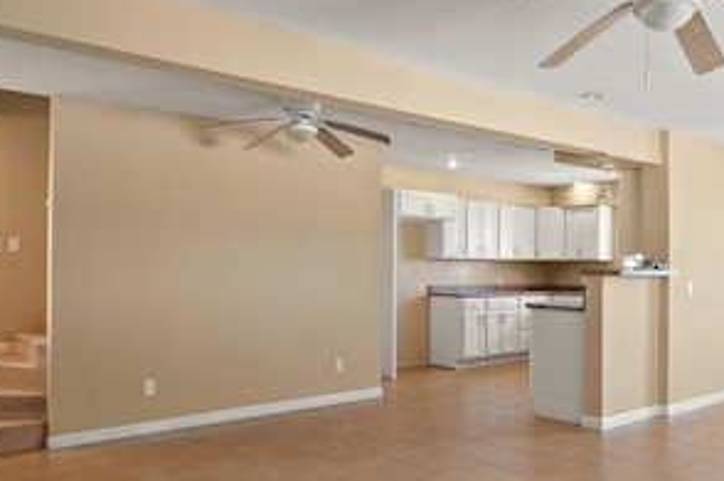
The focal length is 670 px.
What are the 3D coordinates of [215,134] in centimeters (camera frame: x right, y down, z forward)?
(-115, -86, 605)

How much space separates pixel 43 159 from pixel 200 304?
6.79 ft

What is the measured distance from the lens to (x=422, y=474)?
165 inches

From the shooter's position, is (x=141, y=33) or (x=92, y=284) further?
(x=92, y=284)

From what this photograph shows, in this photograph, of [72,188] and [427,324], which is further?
[427,324]

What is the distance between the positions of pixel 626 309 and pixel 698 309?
1.04 metres

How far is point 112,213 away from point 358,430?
2513 mm

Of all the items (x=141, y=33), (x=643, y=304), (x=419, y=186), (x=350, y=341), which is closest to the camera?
(x=141, y=33)

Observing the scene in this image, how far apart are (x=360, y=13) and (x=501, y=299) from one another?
20.3 ft

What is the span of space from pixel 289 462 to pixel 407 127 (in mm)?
2917

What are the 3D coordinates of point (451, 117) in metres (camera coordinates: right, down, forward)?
(0.61, -0.79, 4.42)

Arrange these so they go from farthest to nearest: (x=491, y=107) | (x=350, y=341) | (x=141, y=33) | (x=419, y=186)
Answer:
(x=419, y=186) → (x=350, y=341) → (x=491, y=107) → (x=141, y=33)

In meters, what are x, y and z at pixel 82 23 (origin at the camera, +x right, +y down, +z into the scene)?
(-1.15, -0.91, 3.25)

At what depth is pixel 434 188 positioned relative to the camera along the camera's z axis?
8.82 metres

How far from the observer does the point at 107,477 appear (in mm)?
4506

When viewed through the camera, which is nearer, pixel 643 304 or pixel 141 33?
pixel 141 33

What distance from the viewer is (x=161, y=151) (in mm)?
5859

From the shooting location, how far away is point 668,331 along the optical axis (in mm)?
5492

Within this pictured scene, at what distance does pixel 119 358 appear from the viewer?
18.3ft

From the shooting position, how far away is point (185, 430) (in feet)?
18.7

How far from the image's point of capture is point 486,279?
9706mm

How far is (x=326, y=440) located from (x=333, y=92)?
266 cm

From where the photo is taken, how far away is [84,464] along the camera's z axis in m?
4.82
